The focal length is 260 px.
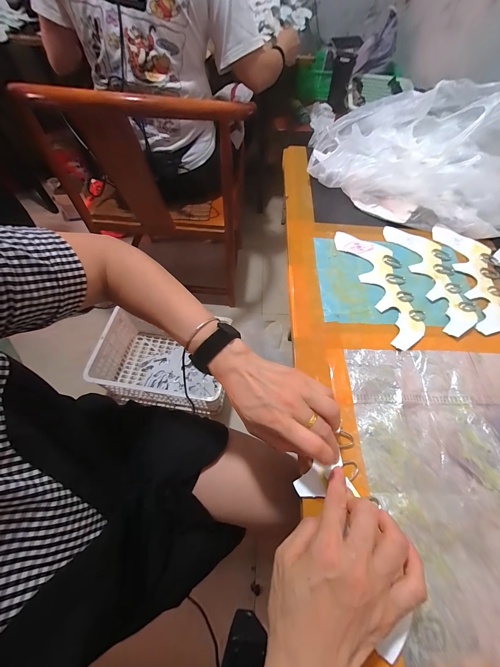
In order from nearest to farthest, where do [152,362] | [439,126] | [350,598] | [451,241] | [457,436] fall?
[350,598] → [457,436] → [451,241] → [439,126] → [152,362]

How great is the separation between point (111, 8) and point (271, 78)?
1.547ft

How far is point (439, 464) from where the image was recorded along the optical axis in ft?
0.92

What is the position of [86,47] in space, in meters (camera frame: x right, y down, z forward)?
(-0.390, -0.683, 0.615)

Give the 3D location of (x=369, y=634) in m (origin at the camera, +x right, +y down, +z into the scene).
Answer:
(0.085, 0.215, 0.184)

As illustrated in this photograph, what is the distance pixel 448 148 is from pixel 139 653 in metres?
1.32

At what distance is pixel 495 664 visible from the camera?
0.21 metres

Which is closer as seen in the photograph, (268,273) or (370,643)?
(370,643)

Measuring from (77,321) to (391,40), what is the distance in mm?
1853

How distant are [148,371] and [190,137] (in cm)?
80.7

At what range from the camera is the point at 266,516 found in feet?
1.20

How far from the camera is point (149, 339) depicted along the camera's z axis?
1108mm

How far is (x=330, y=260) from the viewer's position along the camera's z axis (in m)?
0.43

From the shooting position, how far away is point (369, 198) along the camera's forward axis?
1.599 ft

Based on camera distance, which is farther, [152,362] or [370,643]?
[152,362]

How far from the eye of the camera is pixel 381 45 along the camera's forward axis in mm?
1116

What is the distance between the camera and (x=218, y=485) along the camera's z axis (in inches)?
14.93

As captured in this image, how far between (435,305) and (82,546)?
0.51m

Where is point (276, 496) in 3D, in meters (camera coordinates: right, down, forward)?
(0.039, 0.237, 0.375)

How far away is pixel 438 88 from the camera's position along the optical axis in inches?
18.68

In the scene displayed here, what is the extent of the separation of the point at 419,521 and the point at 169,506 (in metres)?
0.31

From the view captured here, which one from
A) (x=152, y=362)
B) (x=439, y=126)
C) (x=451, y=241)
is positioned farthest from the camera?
(x=152, y=362)

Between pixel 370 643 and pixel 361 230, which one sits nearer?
pixel 370 643
